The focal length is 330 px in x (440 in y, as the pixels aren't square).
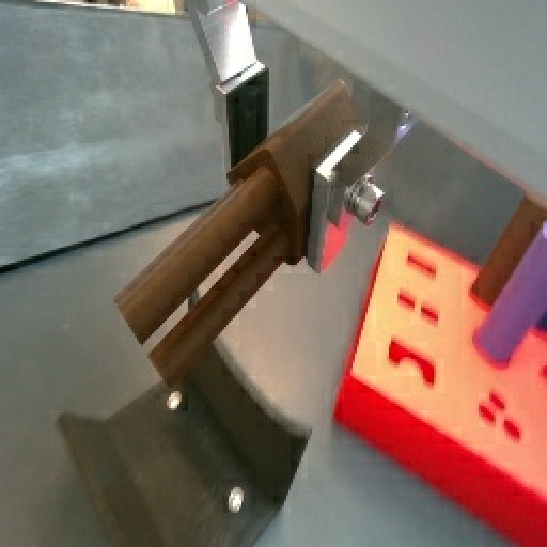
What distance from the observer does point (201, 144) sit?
0.47m

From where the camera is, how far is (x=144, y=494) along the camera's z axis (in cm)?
22.3

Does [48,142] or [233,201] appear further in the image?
[48,142]

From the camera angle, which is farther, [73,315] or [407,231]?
[407,231]

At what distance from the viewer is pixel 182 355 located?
0.356 ft

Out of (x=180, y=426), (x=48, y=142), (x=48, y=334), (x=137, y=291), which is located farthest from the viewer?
(x=48, y=142)

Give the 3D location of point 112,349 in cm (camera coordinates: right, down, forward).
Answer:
(-13.8, 5.1, 29.5)

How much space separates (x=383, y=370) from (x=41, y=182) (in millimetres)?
363

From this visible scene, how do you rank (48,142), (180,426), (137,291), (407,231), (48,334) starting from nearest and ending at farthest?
(137,291), (180,426), (48,334), (48,142), (407,231)

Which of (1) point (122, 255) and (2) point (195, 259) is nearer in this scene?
(2) point (195, 259)

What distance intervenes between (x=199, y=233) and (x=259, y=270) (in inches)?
0.98

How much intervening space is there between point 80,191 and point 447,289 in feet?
1.38

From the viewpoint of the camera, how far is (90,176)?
0.37 metres

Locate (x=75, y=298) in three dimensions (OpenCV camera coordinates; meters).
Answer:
(-0.185, 0.018, 0.321)

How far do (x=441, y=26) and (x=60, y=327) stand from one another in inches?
12.89

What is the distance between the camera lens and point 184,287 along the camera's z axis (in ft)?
0.34

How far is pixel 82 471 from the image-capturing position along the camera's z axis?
19.6cm

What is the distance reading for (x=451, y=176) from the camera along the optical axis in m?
0.50

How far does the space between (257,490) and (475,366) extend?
0.22m

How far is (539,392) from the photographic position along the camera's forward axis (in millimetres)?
306

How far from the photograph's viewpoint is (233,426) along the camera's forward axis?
0.837 feet

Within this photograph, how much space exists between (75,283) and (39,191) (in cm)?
8.3

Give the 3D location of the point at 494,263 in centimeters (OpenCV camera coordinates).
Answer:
(24.7, -0.8, 35.8)
